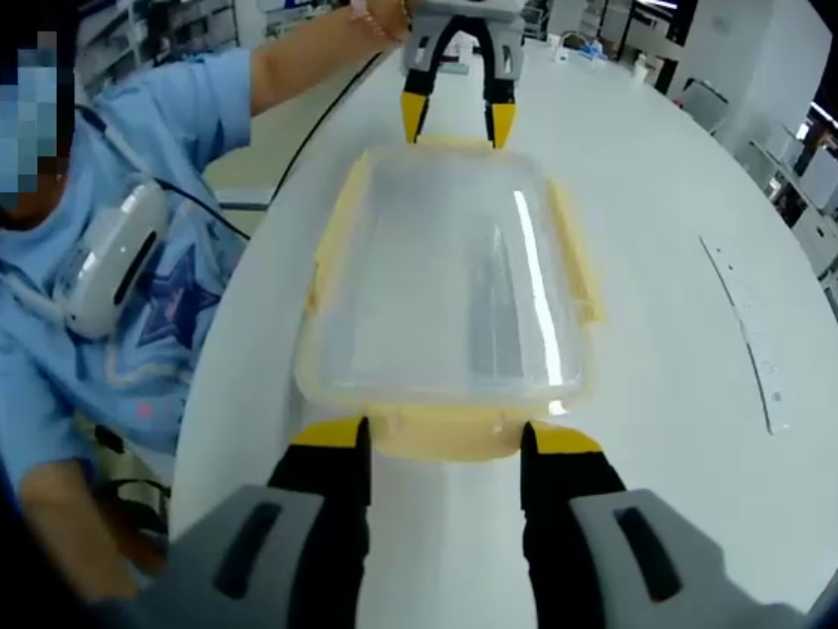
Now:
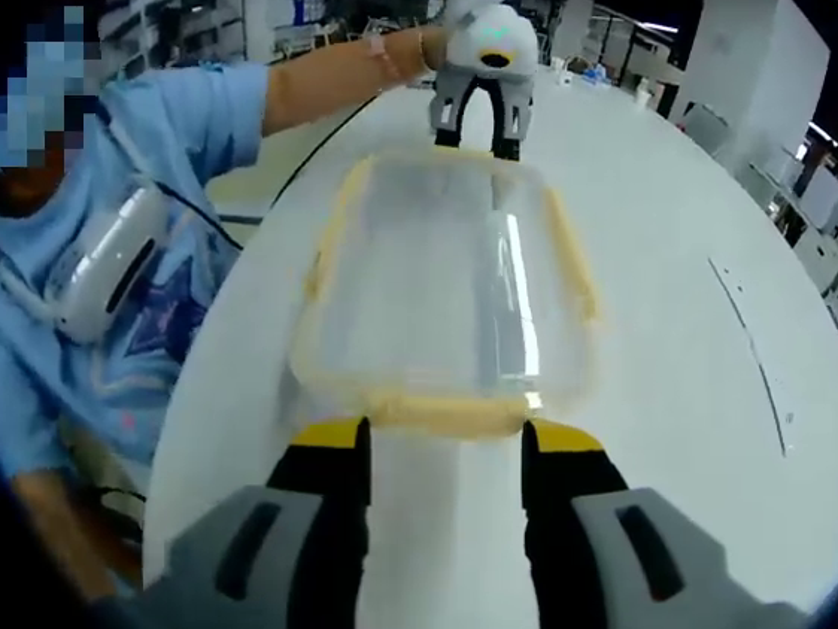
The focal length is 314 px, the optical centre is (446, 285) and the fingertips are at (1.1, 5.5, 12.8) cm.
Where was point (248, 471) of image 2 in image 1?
[261, 467]
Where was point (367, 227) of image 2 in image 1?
[366, 230]
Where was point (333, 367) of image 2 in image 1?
[335, 378]
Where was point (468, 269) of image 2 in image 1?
[465, 267]
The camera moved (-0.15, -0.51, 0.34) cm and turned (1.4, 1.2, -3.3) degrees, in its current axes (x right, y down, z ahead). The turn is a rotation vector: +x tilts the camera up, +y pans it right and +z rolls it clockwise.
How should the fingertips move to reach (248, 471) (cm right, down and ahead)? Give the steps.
Same point in image 1: (261, 467)
Lens distortion: too large to triangulate
Depth by eye ≈ 14.2 cm
Right of the camera ≈ -12.5 cm
Down from the camera ≈ 11.7 cm
Offset = (right, down, depth) − fingertips = (-12.5, 11.7, 14.2) − (1.1, 5.5, 12.8) = (-13.6, 6.2, 1.4) cm
Would closing now pinch that exact spot? no
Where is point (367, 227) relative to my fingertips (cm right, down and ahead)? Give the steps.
Same point in image 1: (366, 230)
Lens distortion: small
With the camera's turn undone = (366, 230) rotated by (-1.4, -1.2, 3.3) degrees = (362, 233)
Disparity in y = 233 − 227 = 6 px, too small to triangulate
Depth by eye ≈ 23.6 cm
Right of the camera ≈ -6.1 cm
Down from the camera ≈ -4.6 cm
Offset = (right, down, depth) − fingertips = (-6.1, -4.6, 23.6) − (1.1, 5.5, 12.8) = (-7.2, -10.1, 10.8) cm
Would closing now pinch that exact spot? no
